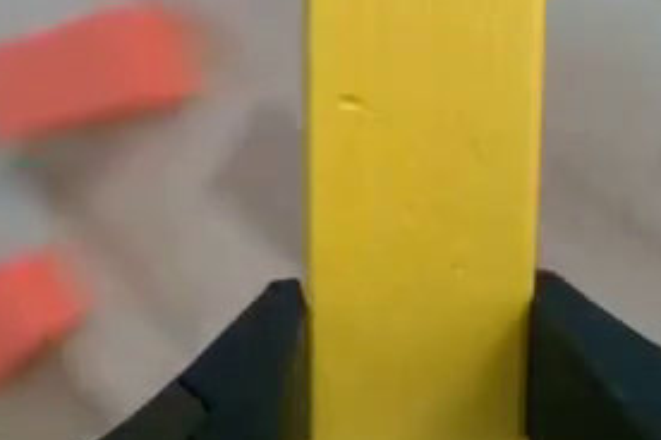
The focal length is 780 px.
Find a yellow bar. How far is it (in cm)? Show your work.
Location: (425, 127)
Edges: (307, 215), (537, 215)
Span in pixels = 537 − 307 = 230 px
Actual span ≈ 2.7 cm
Distance = focal length × actual span / span in pixels = 780 × 2.7 / 230 = 9.2 cm
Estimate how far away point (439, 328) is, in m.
0.094
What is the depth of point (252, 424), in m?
0.069
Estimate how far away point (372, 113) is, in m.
0.091
